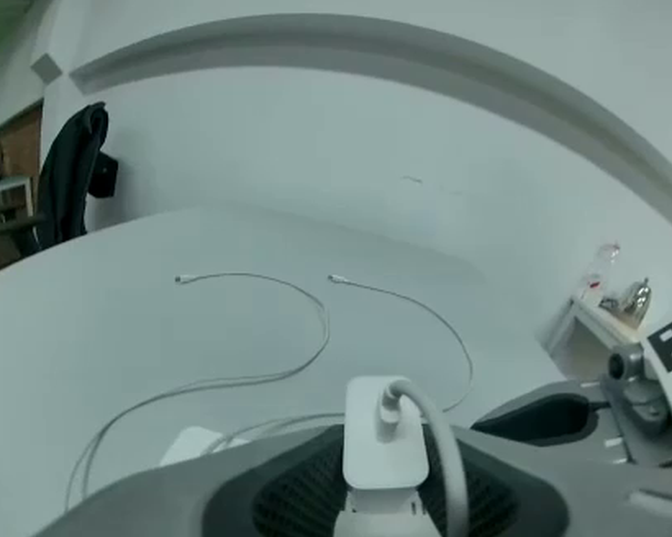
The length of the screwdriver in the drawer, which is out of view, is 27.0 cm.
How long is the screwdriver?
The screwdriver is 27.0 cm long.
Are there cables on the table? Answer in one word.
Yes
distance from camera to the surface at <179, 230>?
23.4 inches
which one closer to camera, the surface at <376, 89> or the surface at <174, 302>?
the surface at <174, 302>
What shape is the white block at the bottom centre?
It is a rectangular block with rounded corners.
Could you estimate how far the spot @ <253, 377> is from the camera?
8.6 inches
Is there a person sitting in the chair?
No, it's empty.
